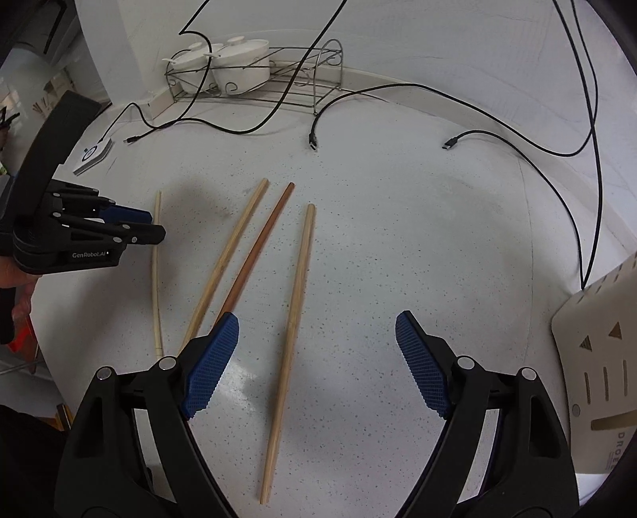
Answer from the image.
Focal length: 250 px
camera to the point at 452,407 distance pls
a: 78 mm
b: 51 mm
Answer: b: 51 mm
How much depth separates the point at 301,299 from the point at 173,134?
a: 20 mm
b: 35 mm
c: 116 mm
d: 64 mm
Answer: c: 116 mm
How much depth separates the point at 308,395 from the point at 258,224?
a: 63 mm
b: 30 mm
Answer: a: 63 mm
Quick one: depth of the point at 439,271?
a: 176 mm
b: 40 mm
c: 84 mm
Answer: a: 176 mm
Tell me the distance from the viewpoint to the point at 441,231.
a: 193 mm
b: 100 mm
c: 374 mm
d: 723 mm
Answer: a: 193 mm
Give me the direct distance from the point at 439,271 to the point at 258,224.
a: 153 mm
b: 98 mm
c: 40 mm
d: 63 mm
Answer: a: 153 mm
